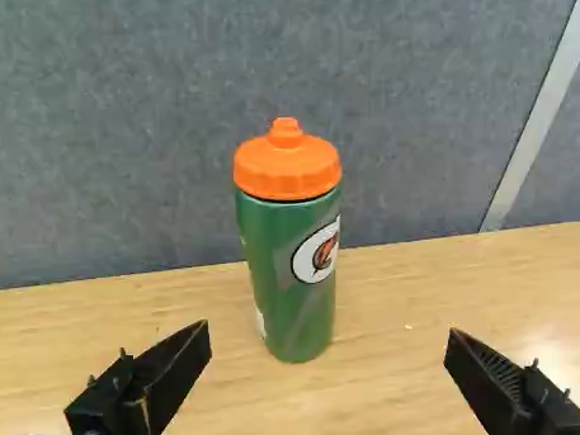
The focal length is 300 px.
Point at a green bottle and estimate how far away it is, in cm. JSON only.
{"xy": [286, 169], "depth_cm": 17.4}
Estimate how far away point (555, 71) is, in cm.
35.7
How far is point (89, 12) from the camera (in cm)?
23.9
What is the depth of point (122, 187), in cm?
33.9
